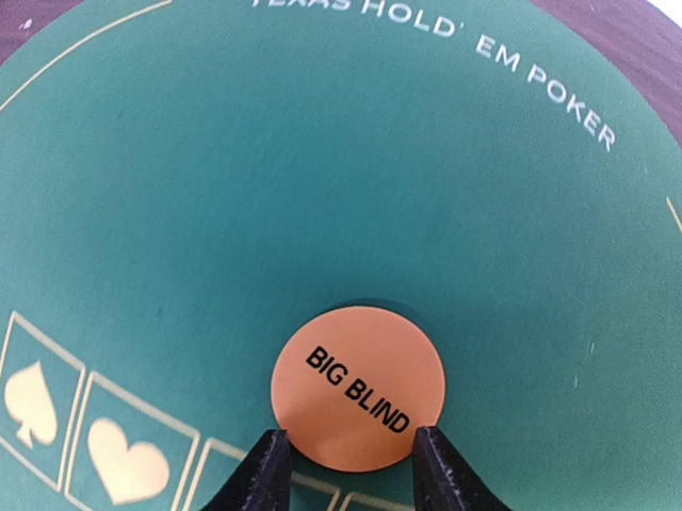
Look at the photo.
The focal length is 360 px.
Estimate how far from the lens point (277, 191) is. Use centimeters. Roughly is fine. 11 centimeters, roughly.
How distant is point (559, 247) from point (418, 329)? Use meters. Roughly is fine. Around 0.06 meters.
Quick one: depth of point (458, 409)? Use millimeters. 98 millimeters.
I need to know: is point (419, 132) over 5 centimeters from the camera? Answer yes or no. Yes.
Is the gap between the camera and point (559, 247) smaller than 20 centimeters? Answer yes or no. Yes.
